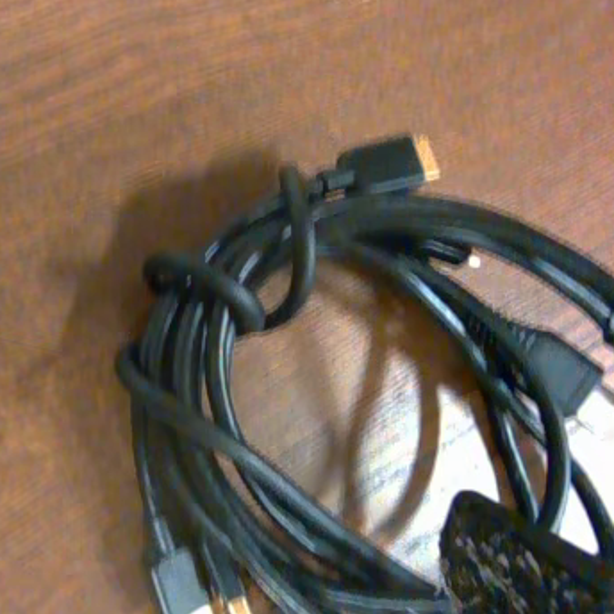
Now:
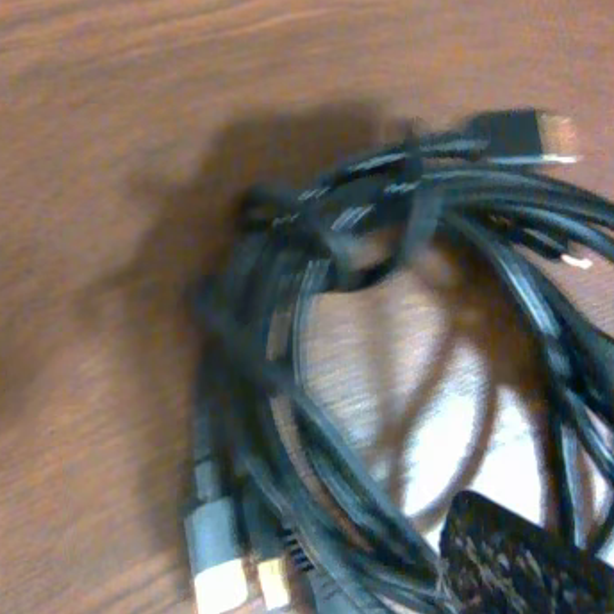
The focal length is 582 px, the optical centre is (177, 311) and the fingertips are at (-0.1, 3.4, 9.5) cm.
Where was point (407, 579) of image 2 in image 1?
[369, 594]
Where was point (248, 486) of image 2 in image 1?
[204, 534]
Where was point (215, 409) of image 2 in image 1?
[158, 469]
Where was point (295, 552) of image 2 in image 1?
[258, 590]
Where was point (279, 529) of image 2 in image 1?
[238, 570]
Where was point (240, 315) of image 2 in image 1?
[162, 376]
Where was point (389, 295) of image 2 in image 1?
[312, 323]
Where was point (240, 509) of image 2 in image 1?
[200, 557]
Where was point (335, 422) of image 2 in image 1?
[283, 454]
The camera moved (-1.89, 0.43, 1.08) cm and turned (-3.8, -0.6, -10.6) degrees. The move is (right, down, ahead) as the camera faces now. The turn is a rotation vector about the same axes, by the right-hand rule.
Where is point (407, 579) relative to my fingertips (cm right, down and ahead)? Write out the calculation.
In image 1: (369, 594)
Lens distortion: small
Without the rotation = (369, 594) rotated by (3.8, 0.6, 10.6) degrees = (319, 578)
Parallax in x = 319 - 407 = -88 px
Pixels from centre = 319 - 177 = 142 px
Depth = (focal length * move right - pixels from centre * move ahead) / parallax = (582 * (-1.89) - 142 * 1.08) / (-88) = (-1099.98 - 153.36) / (-88) = -1253.34 / (-88) = 14.2 cm
Right of the camera = (x - centre x) * depth / focal length = (407 - 177) * 14.2 / 582 = 5.6 cm
Down from the camera = (y - centre y) * depth / focal length = (579 - 311) * 14.2 / 582 = 6.5 cm
From the fingertips = (right, down, depth) - fingertips = (5.6, 6.5, 14.2) - (-0.1, 3.4, 9.5) = (5.7, 3.1, 4.7) cm
Would closing now pinch that exact spot? no
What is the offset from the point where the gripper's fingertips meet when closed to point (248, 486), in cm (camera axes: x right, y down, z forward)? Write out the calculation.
In image 1: (204, 534)
Lens distortion: small
Without the rotation = (204, 534) rotated by (3.8, 0.6, 10.6) degrees = (172, 493)
Parallax in x = 172 - 248 = -76 px
Pixels from centre = 172 - 177 = -5 px
Depth = (focal length * move right - pixels from centre * move ahead) / parallax = (582 * (-1.89) - (-5) * 1.08) / (-76) = (-1099.98 - (-5.4)) / (-76) = -1094.58 / (-76) = 14.4 cm
Right of the camera = (x - centre x) * depth / focal length = (248 - 177) * 14.4 / 582 = 1.8 cm
Down from the camera = (y - centre y) * depth / focal length = (486 - 311) * 14.4 / 582 = 4.3 cm
From the fingertips = (right, down, depth) - fingertips = (1.8, 4.3, 14.4) - (-0.1, 3.4, 9.5) = (1.9, 0.9, 4.9) cm
Would closing now pinch that exact spot? no
